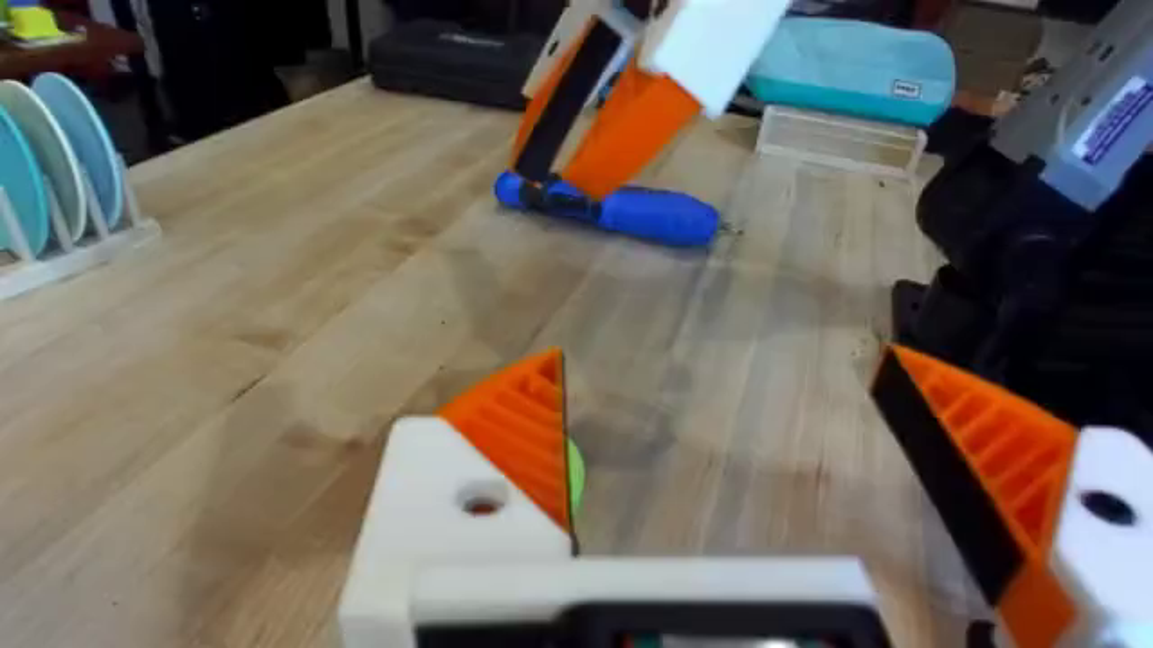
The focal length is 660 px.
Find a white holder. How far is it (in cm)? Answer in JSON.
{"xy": [847, 143], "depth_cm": 78.4}
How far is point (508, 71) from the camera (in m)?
0.822
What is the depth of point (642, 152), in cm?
25.6
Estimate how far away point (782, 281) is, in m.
0.560
